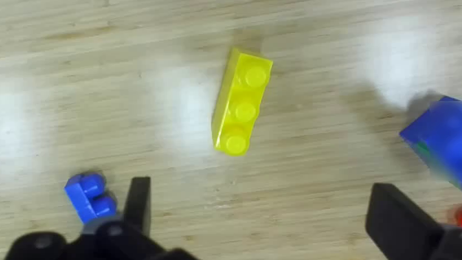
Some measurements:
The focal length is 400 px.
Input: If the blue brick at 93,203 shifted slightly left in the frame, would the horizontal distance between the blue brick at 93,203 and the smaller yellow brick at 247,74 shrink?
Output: no
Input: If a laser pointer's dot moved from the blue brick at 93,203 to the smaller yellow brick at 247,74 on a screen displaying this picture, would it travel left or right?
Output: right
